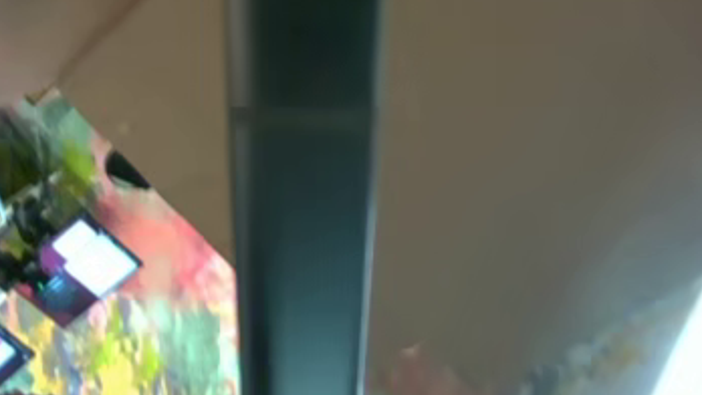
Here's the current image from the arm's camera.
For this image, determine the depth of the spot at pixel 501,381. The estimated depth of the spot at pixel 501,381 from the camera is 1024 mm.
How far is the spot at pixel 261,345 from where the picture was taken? In this image, the depth of the spot at pixel 261,345 is roughly 53 mm.
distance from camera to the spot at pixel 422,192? The spot at pixel 422,192 lies at roughly 904 mm from the camera.
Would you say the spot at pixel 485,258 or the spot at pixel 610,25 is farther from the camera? Of the spot at pixel 485,258 and the spot at pixel 610,25, the more remote from the camera is the spot at pixel 485,258.
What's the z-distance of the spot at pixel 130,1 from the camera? The distance between the lens and the spot at pixel 130,1 is 803 mm.
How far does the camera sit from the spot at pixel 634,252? The distance between the lens and the spot at pixel 634,252 is 921 mm.
